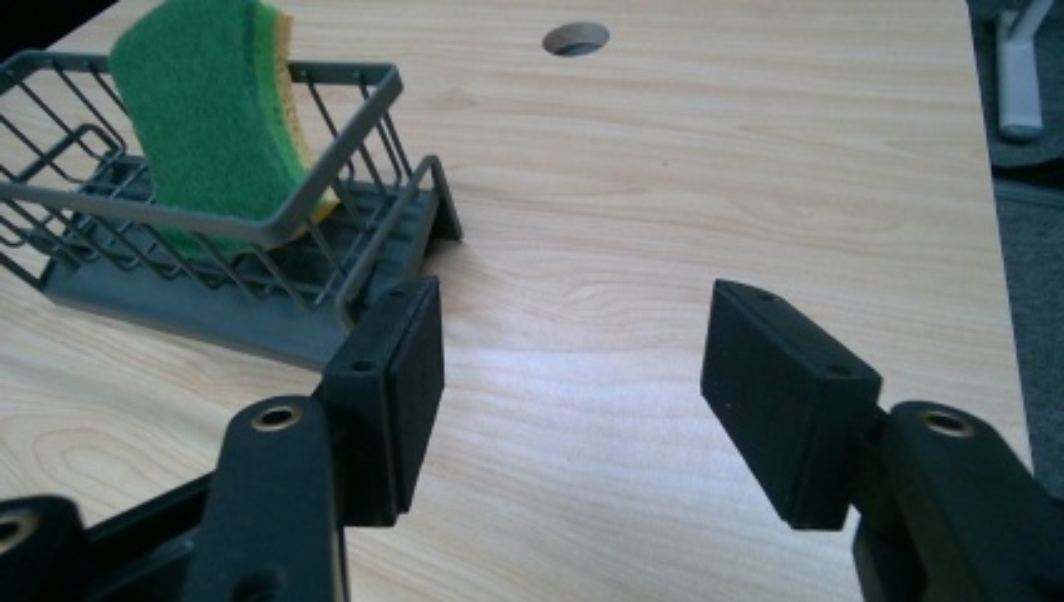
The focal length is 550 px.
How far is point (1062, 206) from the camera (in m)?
1.087
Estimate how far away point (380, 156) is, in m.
0.353
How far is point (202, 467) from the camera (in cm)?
23.8
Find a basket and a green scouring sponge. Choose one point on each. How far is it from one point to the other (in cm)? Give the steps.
Basket: at (272, 302), depth ≈ 25.6 cm
Green scouring sponge: at (202, 56), depth ≈ 20.9 cm
Offset in the image plane ≈ 9.5 cm
Depth offset = 25.6 - 20.9 = 4.7 cm
Distance = √(offset in the image plane² + depth offset²) = √(9.5² + 4.7²) = 10.6 cm
